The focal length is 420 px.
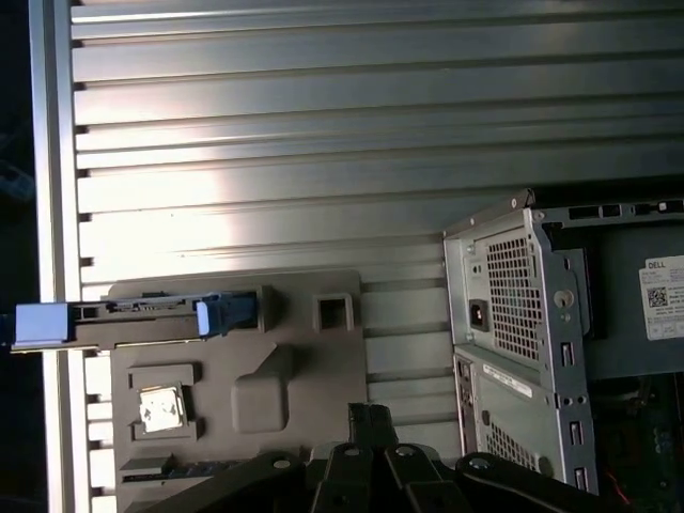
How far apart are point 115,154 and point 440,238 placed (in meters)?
0.301

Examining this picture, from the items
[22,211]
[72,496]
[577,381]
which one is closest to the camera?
[577,381]

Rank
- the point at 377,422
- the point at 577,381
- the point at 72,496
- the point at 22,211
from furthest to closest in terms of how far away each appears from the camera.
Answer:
the point at 22,211 → the point at 72,496 → the point at 577,381 → the point at 377,422

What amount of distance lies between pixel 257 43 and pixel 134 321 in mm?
287

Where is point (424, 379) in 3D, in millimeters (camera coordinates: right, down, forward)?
(73, 104, 372)

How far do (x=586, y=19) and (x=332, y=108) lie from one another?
25.5cm

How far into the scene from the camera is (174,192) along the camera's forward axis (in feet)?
1.233

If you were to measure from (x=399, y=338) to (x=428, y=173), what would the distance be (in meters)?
0.150

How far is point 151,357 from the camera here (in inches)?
14.17

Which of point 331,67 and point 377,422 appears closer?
point 377,422

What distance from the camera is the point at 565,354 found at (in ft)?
0.665

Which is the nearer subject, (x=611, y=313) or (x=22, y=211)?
(x=611, y=313)

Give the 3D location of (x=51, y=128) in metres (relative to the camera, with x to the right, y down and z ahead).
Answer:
(-0.260, -0.120, 0.375)

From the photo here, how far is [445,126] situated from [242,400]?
0.966 feet

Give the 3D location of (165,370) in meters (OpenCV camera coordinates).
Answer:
(-0.147, 0.090, 0.350)

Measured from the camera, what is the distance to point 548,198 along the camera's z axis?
0.209 metres

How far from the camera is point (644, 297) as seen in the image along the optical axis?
220mm

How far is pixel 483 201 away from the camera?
0.383m

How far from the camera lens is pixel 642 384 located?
35.0cm

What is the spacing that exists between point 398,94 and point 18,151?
1255 millimetres

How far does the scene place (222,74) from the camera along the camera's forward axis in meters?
0.382

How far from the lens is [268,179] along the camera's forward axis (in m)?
0.379
